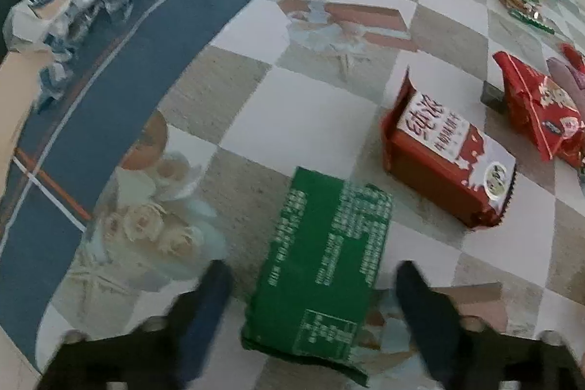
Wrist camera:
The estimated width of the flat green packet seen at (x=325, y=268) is 41 mm.
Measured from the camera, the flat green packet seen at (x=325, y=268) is 104 mm away.
